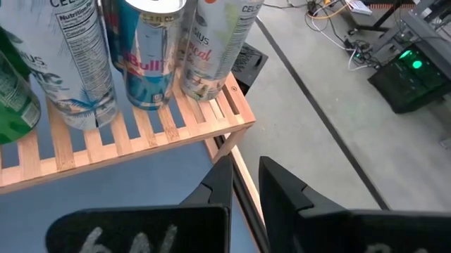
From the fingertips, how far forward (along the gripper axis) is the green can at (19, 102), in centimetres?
8.6 cm
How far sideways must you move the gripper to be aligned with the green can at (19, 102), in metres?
left by 0.186 m
